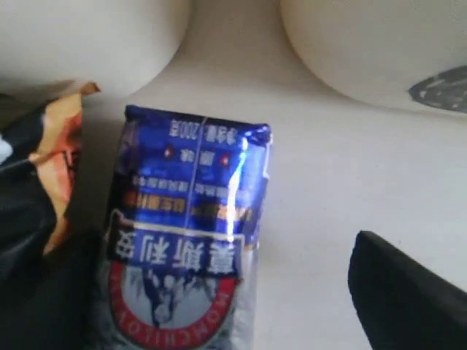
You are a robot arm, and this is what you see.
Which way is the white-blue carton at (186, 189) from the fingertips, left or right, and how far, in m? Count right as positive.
-0.012
